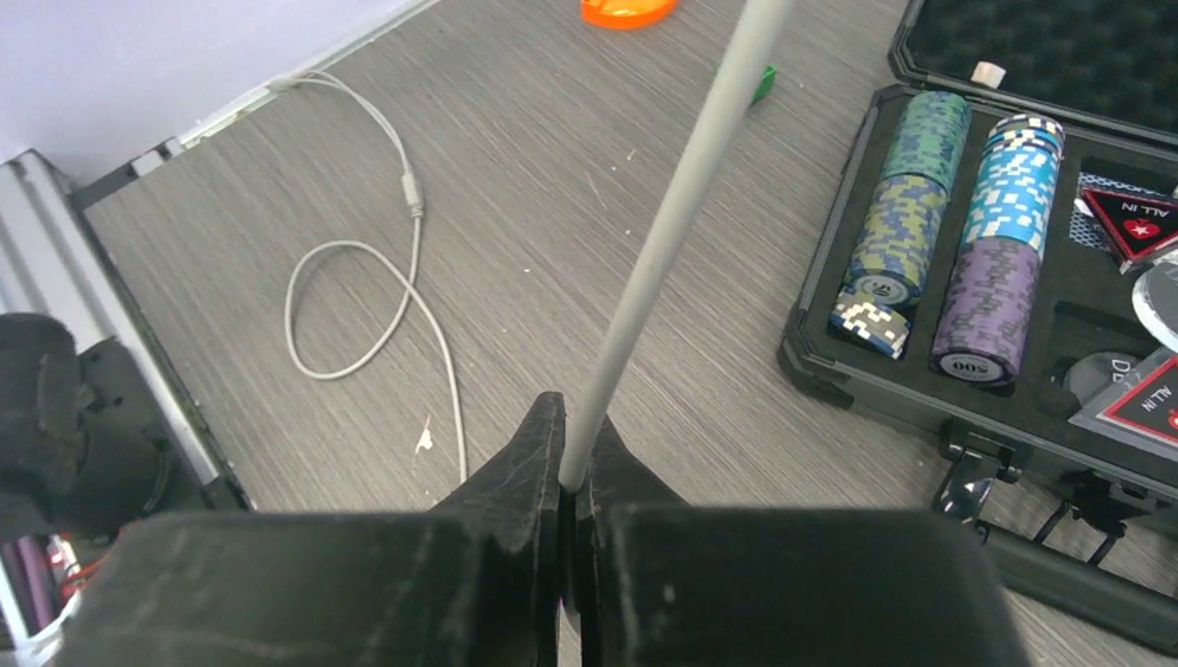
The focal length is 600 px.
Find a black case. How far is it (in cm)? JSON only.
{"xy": [1085, 52], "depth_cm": 36.0}
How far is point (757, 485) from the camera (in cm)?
33.3
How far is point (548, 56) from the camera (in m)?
0.48
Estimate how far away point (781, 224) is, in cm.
40.3
